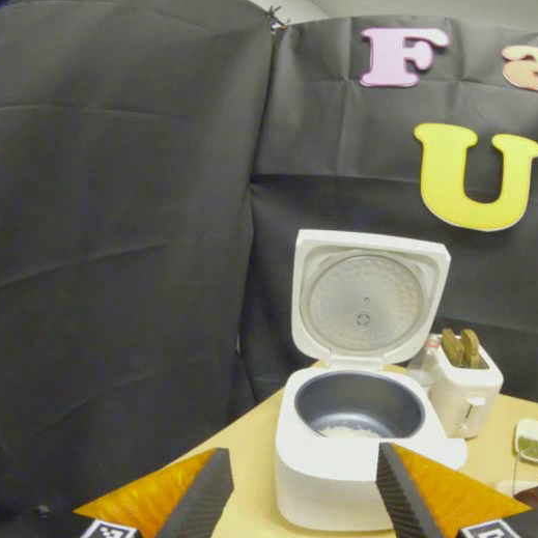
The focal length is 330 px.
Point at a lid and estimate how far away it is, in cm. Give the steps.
Position in the image: (370, 278)
Edges: (292, 294), (437, 307)
Apparent size = √((437 − 292)² + (307 − 294)²) = 146 px
True size ≈ 25.5 cm
Distance = focal length × true size ÷ apparent size = 330 × 25.5 ÷ 146 = 57.6 cm
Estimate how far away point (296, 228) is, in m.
1.052
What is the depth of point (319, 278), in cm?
54.0
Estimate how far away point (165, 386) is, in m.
0.909
